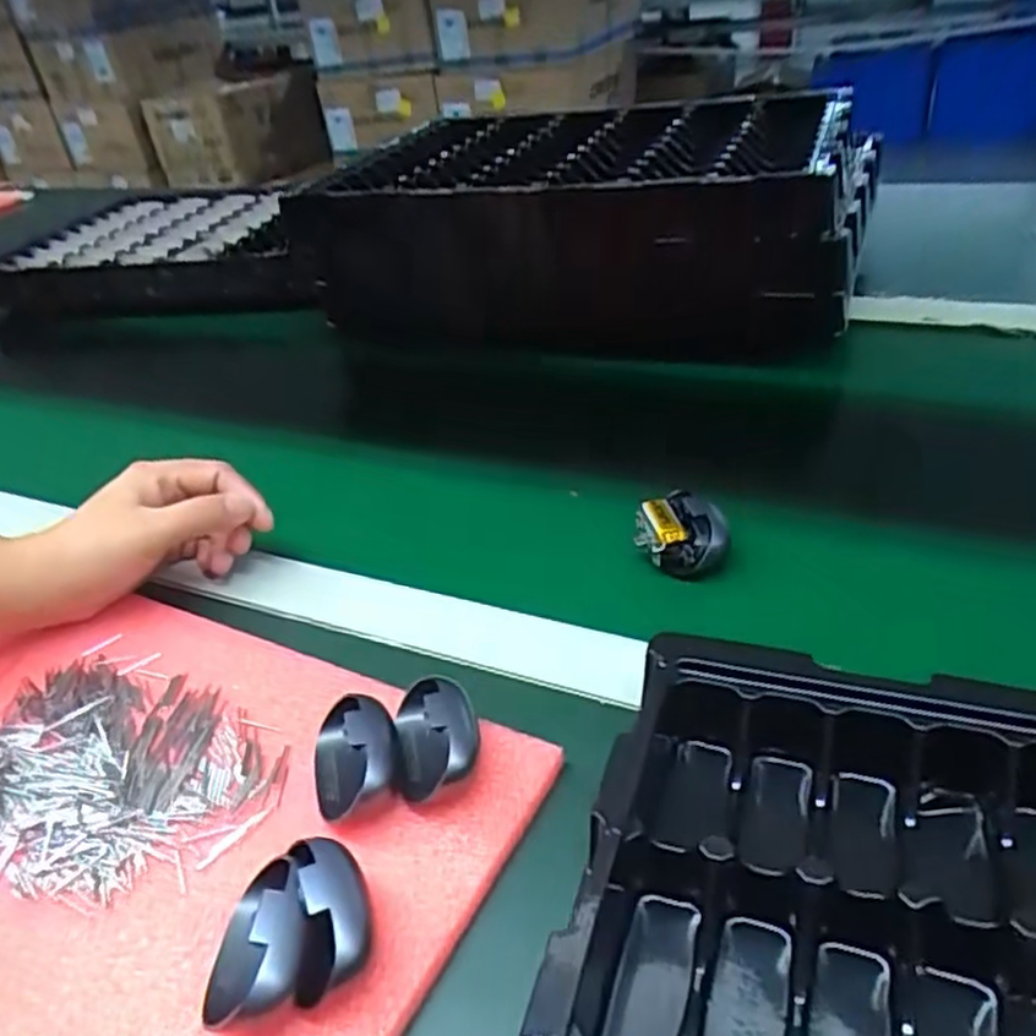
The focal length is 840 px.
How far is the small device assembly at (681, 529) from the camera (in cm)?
46.7
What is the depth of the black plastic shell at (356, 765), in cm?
35.5
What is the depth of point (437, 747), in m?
0.338
